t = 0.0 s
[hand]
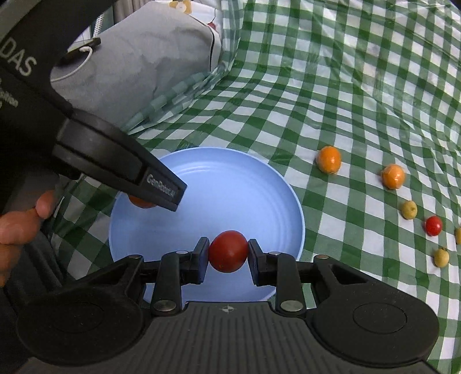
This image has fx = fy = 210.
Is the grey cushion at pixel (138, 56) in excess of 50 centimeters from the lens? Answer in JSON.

{"value": false}

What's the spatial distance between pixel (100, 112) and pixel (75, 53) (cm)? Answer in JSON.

{"value_cm": 10.3}

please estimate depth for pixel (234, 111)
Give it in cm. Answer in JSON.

{"value_cm": 36.0}

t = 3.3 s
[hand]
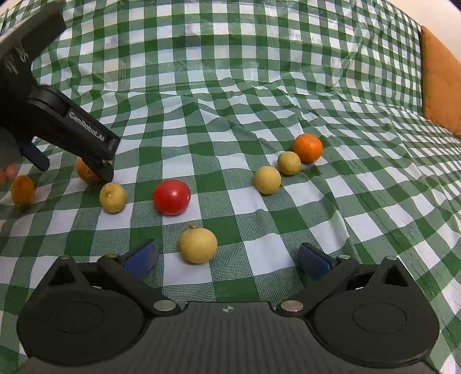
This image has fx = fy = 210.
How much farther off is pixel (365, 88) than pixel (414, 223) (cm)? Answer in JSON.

{"value_cm": 30.6}

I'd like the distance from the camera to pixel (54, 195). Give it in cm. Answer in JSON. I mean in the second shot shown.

{"value_cm": 18.5}

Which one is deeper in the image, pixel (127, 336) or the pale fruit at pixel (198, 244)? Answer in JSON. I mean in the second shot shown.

{"value": "pale fruit at pixel (198, 244)"}

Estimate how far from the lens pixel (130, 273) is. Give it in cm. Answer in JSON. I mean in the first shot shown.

{"value_cm": 7.5}

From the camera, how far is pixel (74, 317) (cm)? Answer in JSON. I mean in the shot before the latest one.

{"value_cm": 4.2}

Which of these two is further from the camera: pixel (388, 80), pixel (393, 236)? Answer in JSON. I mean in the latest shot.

{"value": "pixel (388, 80)"}

